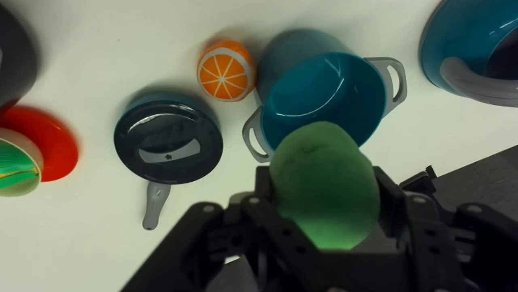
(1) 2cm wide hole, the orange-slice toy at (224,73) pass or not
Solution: No
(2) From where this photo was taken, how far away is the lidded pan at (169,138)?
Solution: The camera is 30.6cm from the lidded pan at (169,138).
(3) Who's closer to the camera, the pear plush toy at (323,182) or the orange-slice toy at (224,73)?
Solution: Going with the pear plush toy.
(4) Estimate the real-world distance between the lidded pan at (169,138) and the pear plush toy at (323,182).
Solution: Approximately 20.7cm.
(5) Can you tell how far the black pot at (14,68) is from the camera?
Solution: Roughly 22.7cm.
